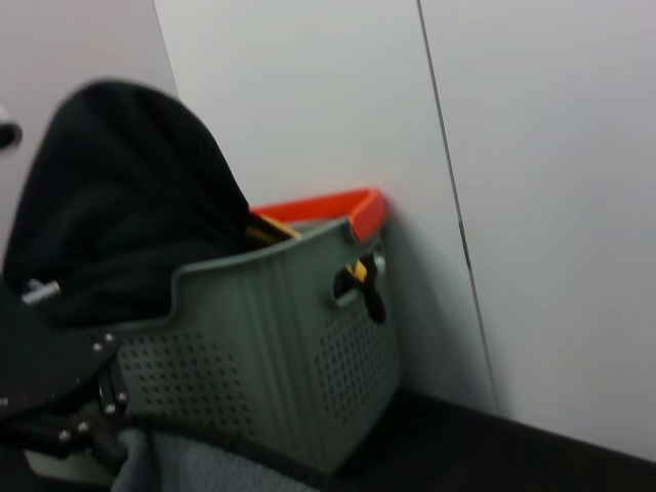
<question>What is the true 3D distance from point (387, 138) to the storage box at (288, 350)? (Unit: inches) Digits only.</question>
<answer>10.0</answer>
<question>Point (630, 227) and point (388, 107): which of them is farther from the lens?</question>
<answer>point (388, 107)</answer>
<question>From the camera, how far is the storage box at (288, 350)? (Unit: inches) Digits only.</question>
<answer>19.0</answer>
<question>Depth estimate for point (285, 59), please. (Unit: inches) Digits only.</question>
<answer>27.0</answer>
<question>Range to point (136, 140)? (Unit: inches) Digits only.</question>
<answer>19.4</answer>
<question>I'd like to know the distance between point (285, 59) and point (388, 107). (Unit: inches) Digits only.</question>
<answer>5.8</answer>
